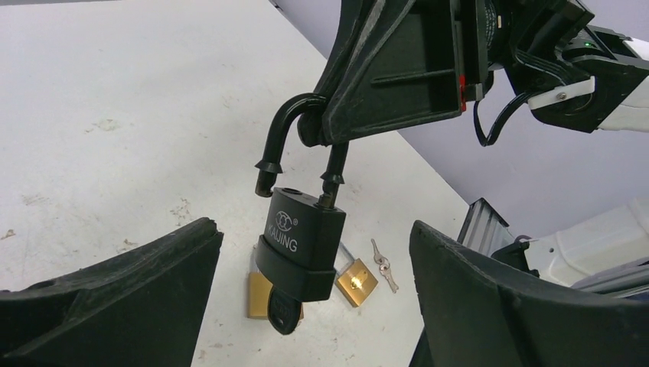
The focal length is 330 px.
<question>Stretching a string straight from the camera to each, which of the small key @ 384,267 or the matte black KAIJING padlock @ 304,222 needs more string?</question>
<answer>The small key.</answer>
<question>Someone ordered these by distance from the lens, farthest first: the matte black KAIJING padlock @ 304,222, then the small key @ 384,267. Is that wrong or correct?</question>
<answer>Wrong.</answer>
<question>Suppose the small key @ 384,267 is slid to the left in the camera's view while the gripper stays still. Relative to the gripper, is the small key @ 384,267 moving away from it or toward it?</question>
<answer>Toward it.</answer>
